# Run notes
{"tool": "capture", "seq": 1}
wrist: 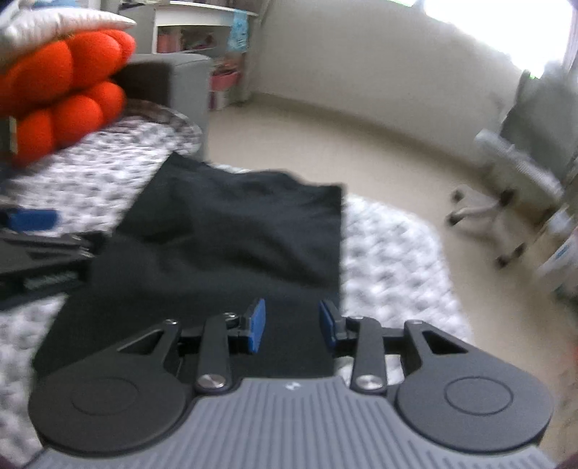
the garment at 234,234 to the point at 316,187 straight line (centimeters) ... 13
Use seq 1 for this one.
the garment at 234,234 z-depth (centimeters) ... 25
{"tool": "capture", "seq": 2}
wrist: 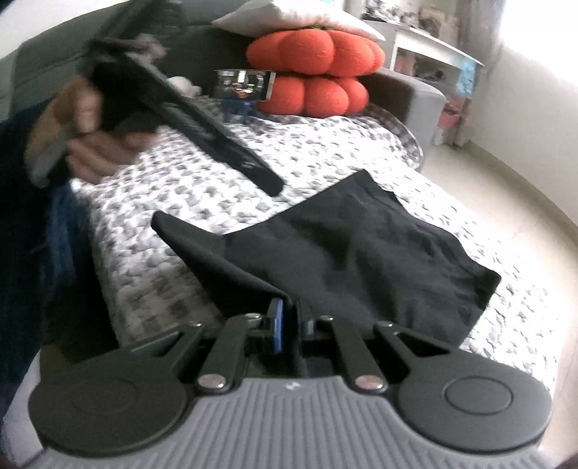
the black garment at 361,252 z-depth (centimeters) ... 26
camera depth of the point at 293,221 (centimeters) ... 30
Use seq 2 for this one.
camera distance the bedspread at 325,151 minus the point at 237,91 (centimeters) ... -9
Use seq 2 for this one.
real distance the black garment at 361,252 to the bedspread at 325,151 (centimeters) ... 25
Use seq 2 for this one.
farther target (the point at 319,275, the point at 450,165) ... point at 450,165
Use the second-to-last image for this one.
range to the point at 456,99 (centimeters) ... 149
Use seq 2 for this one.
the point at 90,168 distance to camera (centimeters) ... 16
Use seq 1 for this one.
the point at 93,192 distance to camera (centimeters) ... 28
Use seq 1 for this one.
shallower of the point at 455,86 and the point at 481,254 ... point at 481,254
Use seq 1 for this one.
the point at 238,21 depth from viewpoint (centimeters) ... 121
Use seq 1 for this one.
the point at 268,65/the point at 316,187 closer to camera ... point at 316,187
